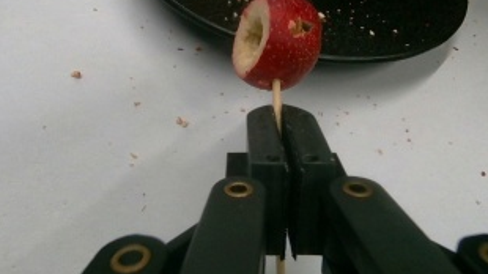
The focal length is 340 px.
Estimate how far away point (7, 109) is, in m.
0.140
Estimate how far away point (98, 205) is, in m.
0.122
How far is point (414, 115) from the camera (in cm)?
16.9
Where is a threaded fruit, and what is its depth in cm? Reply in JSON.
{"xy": [276, 40], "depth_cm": 8.4}
